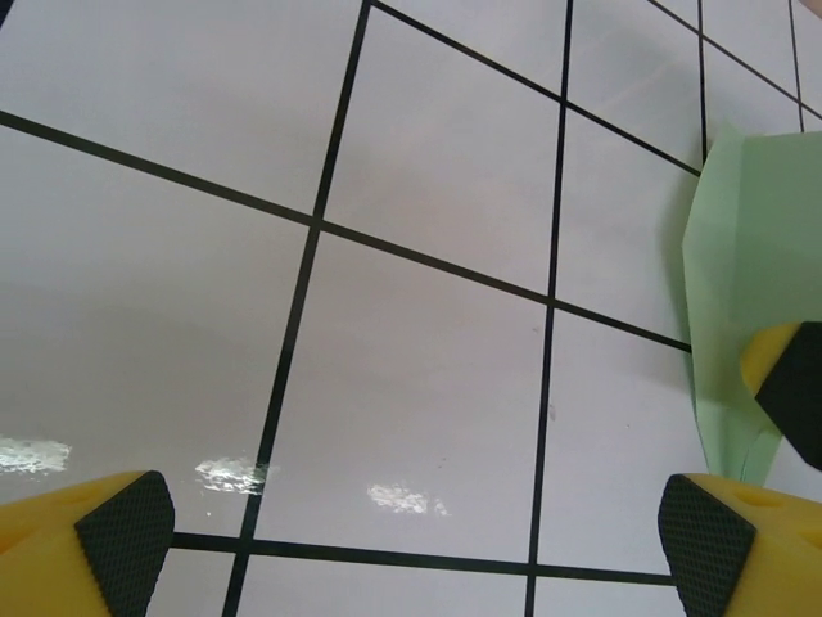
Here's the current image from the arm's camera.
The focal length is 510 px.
> how far from the paper plane at (x=758, y=217) are the gripper tips right now
10.8 inches
